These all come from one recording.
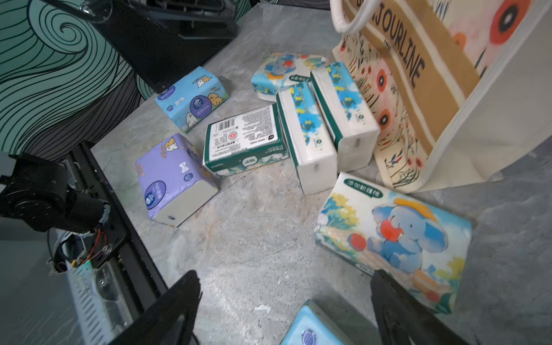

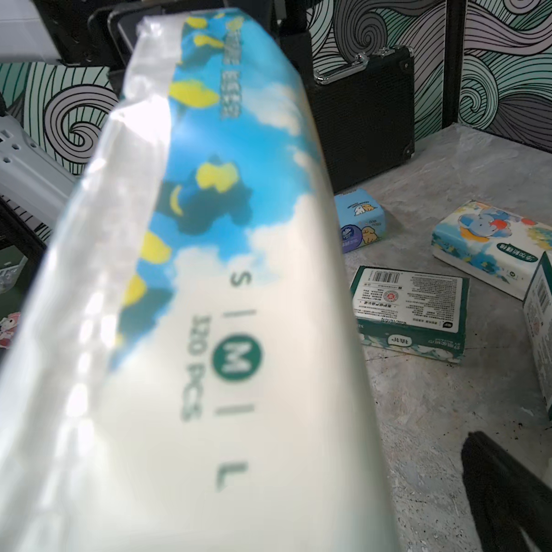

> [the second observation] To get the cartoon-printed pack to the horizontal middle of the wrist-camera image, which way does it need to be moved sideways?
left
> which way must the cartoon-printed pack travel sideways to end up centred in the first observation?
left
